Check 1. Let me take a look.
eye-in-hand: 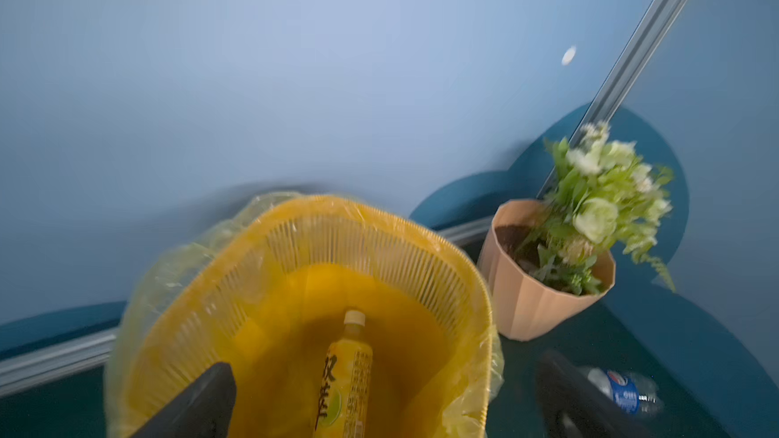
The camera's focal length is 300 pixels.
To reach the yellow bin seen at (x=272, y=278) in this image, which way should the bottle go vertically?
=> up
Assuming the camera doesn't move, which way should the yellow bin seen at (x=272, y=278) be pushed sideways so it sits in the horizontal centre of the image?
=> right
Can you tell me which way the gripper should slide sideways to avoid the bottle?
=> right
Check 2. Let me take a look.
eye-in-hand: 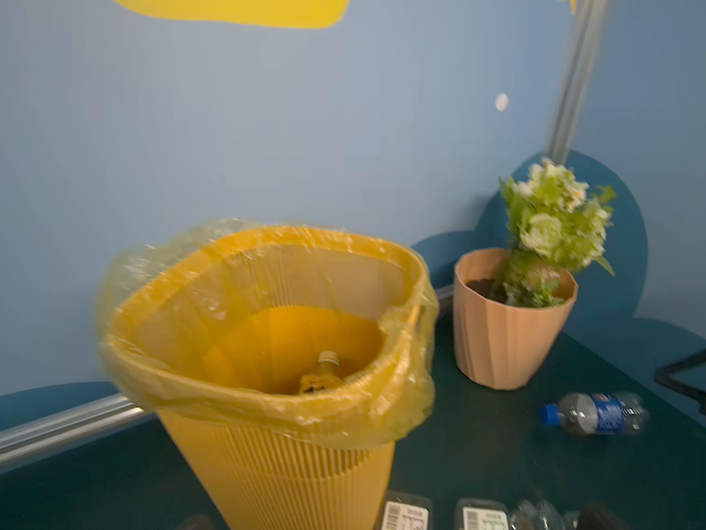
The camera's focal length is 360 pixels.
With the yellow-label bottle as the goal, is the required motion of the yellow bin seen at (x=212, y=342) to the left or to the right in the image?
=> right
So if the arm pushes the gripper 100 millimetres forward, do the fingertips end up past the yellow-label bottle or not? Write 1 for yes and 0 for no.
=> 0
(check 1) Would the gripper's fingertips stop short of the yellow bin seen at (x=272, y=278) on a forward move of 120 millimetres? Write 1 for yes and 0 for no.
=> 1
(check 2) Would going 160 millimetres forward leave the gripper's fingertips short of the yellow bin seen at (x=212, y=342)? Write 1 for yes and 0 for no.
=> 1
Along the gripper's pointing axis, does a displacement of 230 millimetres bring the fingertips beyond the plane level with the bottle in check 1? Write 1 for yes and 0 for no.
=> 1
